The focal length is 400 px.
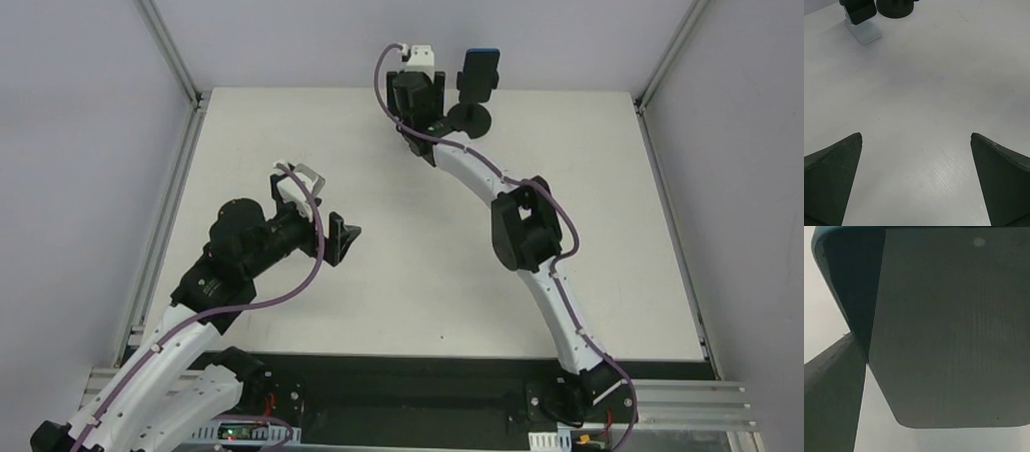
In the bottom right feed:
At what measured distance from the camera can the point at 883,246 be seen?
0.300ft

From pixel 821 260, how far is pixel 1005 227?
0.147ft

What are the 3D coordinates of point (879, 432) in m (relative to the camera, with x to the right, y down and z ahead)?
(-0.023, 0.060, 0.269)

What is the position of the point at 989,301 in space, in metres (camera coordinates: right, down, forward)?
(0.020, -0.010, 0.107)

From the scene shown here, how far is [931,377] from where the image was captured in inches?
6.01

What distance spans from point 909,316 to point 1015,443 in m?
0.171

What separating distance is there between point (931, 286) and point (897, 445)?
0.595 ft

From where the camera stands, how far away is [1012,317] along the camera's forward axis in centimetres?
11.4

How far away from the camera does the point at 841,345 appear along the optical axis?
13.3 centimetres

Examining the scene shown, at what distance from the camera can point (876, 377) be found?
15.6cm

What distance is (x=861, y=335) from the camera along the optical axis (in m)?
0.128

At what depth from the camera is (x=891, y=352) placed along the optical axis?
0.449ft

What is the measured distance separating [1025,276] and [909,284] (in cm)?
3.0

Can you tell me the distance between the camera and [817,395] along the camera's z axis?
10.3 cm

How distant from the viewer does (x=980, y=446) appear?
258 mm

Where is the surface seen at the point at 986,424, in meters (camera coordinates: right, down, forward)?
(0.035, 0.041, 0.196)

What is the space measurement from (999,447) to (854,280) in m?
0.188
